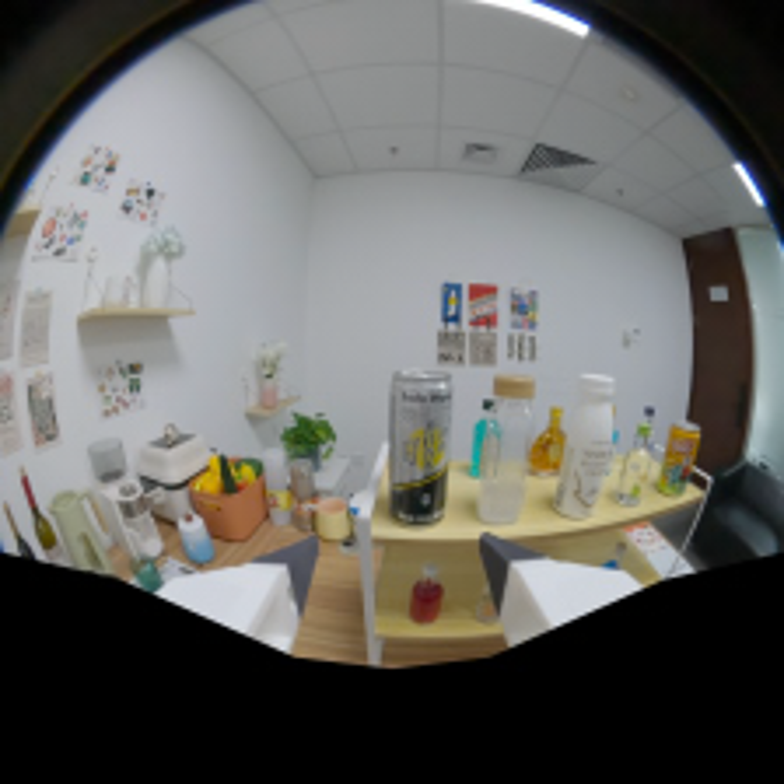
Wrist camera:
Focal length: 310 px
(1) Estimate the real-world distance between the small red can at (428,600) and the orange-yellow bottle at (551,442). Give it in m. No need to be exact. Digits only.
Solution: 0.25
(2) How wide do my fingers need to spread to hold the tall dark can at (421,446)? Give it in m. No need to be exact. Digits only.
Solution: 0.05
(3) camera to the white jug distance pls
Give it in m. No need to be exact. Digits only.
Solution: 0.24
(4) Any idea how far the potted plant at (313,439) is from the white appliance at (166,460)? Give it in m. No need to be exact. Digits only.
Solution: 0.85
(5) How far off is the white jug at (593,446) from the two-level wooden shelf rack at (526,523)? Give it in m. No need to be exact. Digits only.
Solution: 0.10
